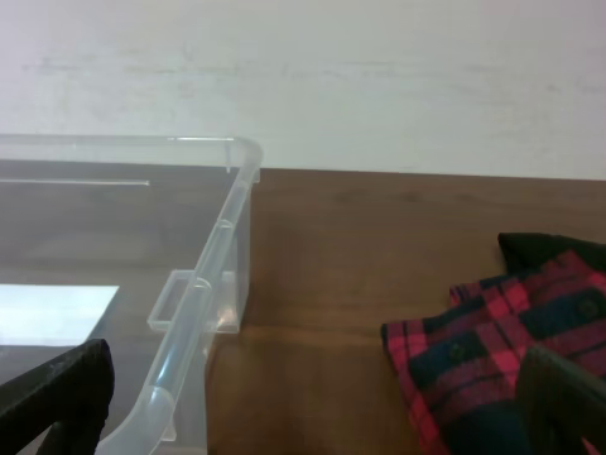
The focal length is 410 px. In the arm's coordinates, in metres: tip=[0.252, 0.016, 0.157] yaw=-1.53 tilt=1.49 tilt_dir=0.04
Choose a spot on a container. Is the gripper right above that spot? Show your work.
Container: at (58, 212)
Where the gripper would land: below the image
Error right in the image ≈ -0.240 m
Error up in the image ≈ 0.267 m
Image right, in the arm's axes = (cos(yaw), sin(yaw)) = (cos(-1.53), sin(-1.53)) = (0.041, -0.999)
Image up, in the arm's axes = (-sin(yaw), cos(yaw)) = (0.999, 0.041)
Move = error right × image right + error up × image up = -0.240 × (0.041, -0.999) + 0.267 × (0.999, 0.041) = (0.257, 0.251) m
Target = tip + move = (0.252, 0.016) + (0.257, 0.251) = (0.509, 0.267) m
Length of the move = √(0.257² + 0.251²) = 0.359 m
Lined up (within 0.02 m)? 0.359 ≥ 0.02, so no
